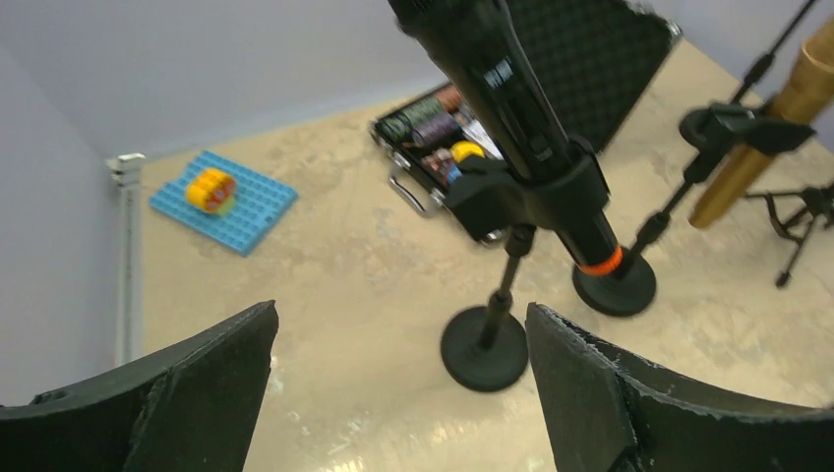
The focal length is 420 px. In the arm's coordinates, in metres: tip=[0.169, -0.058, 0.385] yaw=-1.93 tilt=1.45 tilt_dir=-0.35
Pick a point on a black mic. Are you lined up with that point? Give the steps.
Black mic: at (461, 29)
Where the gripper would land if lowered straight down: (419, 458)
Error right in the picture ≈ 0.025 m
Error up in the picture ≈ 0.118 m
Picture right, in the arm's axes = (cos(yaw), sin(yaw)) = (cos(-1.93), sin(-1.93)) = (-0.352, -0.936)
Picture up, in the arm's axes = (-sin(yaw), cos(yaw)) = (0.936, -0.352)
Move = error right × picture right + error up × picture up = 0.025 × (-0.352, -0.936) + 0.118 × (0.936, -0.352) = (0.102, -0.065) m
Target = tip + move = (0.169, -0.058) + (0.102, -0.065) = (0.271, -0.123) m
Distance to move = √(0.102² + (-0.065)²) = 0.121 m
Lined up (within 0.02 m)? 0.121 ≥ 0.02, so no
